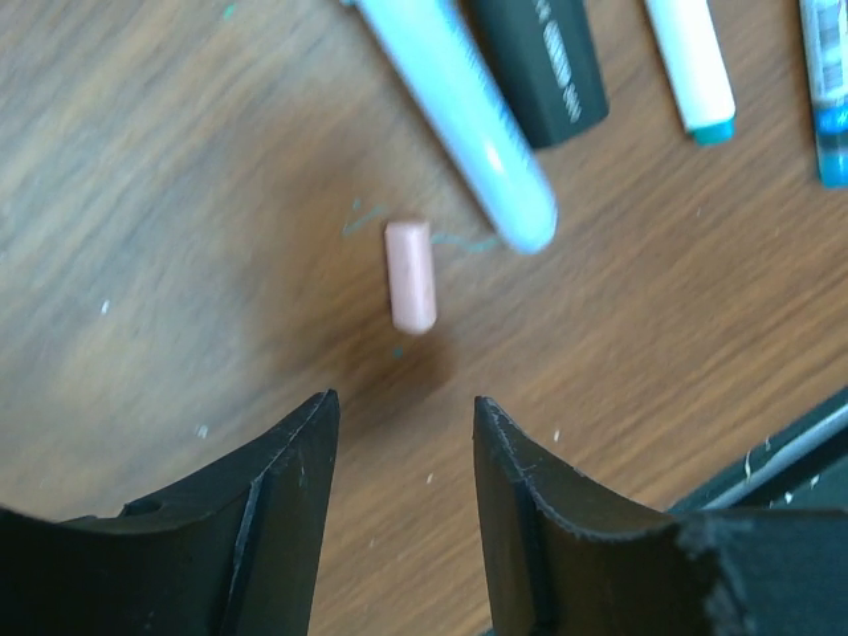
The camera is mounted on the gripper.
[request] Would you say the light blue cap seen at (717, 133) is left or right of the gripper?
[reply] Easy: right.
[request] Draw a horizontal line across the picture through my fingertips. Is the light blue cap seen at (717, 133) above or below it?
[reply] The light blue cap seen at (717, 133) appears above the fingertips in the picture.
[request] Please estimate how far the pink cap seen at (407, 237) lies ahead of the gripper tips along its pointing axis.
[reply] Approximately 3.0 cm.
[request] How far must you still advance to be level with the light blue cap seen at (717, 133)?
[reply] 5.6 cm.
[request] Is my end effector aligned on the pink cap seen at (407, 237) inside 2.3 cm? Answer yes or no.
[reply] no
